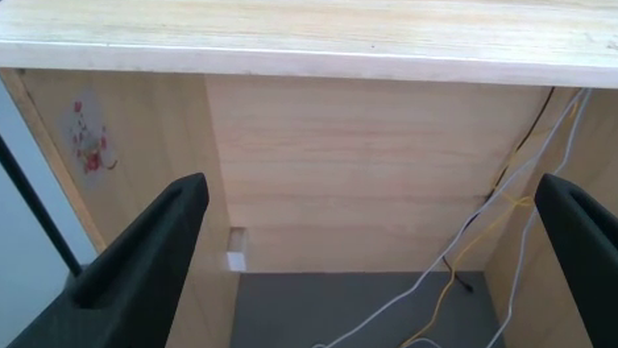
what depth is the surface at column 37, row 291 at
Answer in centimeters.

about 122.3 cm

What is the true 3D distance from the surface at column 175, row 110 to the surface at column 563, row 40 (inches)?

about 21.2 in

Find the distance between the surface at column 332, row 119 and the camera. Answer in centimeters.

about 92.9 cm

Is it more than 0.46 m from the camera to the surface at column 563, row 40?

no

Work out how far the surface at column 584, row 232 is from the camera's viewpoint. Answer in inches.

about 4.2 in

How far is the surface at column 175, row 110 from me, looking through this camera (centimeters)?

about 69.6 cm

